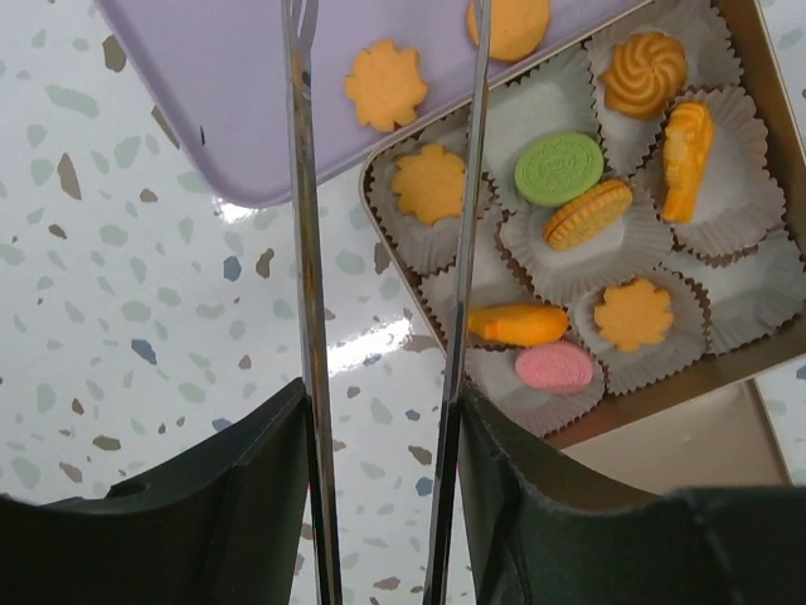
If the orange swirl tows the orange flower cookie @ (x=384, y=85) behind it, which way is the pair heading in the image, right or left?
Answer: Right
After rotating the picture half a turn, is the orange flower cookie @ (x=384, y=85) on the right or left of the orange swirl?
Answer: Right
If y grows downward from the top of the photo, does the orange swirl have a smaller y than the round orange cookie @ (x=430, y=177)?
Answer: Yes
